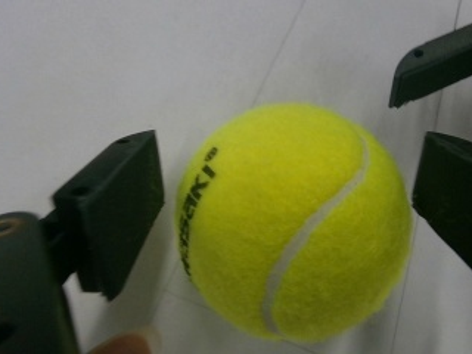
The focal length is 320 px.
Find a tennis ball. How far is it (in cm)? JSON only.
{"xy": [292, 217], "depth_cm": 6.6}
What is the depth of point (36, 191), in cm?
10.7
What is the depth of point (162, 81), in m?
0.133
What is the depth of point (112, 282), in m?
0.071
